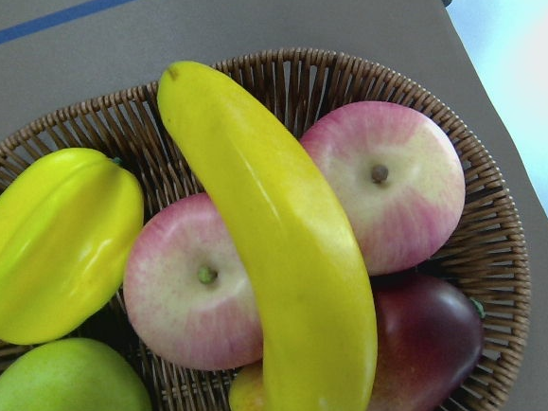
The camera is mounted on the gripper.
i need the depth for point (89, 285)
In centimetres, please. 20.4 cm
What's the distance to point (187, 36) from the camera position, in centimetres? 29.4 cm
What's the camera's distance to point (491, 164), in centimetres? 22.3 cm
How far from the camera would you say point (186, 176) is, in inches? 10.4 in
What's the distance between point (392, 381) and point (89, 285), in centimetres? 14.1 cm
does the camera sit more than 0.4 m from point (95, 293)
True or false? False
